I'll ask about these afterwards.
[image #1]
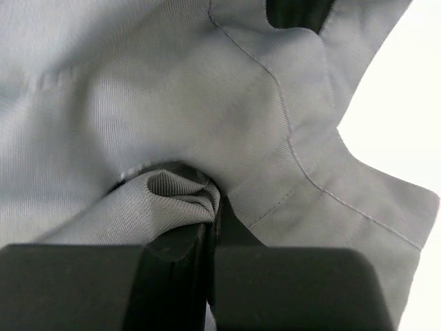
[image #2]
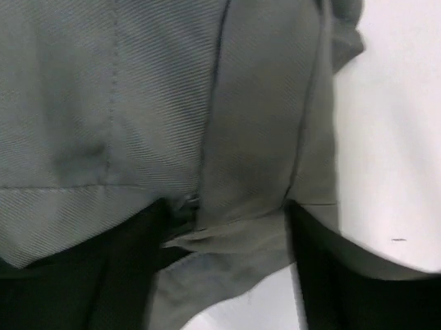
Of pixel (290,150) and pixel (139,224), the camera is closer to pixel (139,224).
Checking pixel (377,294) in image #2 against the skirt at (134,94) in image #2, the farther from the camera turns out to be the skirt at (134,94) in image #2.
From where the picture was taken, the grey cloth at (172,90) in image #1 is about 12.2 centimetres away.
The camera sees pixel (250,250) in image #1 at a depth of 3.4 centimetres.
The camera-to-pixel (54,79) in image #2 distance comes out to 11.9 centimetres.
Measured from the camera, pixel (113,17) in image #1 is 10.8 centimetres away.
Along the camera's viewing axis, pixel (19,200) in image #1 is 11.8 centimetres out.
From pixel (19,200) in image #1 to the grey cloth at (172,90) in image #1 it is 8.4 centimetres.
